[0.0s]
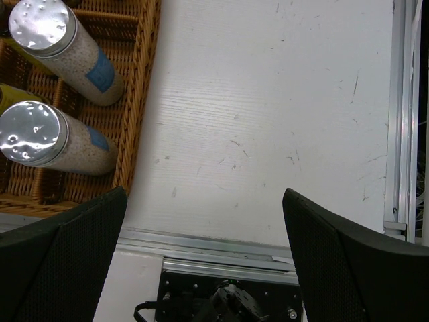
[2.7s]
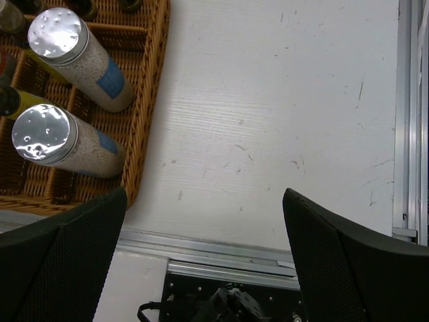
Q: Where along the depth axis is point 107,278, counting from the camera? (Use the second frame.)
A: 36.8 cm
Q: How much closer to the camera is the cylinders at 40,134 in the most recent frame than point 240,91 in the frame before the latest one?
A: 15.5 cm
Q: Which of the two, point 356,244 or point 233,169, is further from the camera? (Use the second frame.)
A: Point 233,169
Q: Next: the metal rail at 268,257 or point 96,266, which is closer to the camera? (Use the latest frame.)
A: Point 96,266
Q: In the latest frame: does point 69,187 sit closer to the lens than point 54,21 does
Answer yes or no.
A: No
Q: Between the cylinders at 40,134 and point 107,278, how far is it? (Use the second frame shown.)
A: 22.9 cm
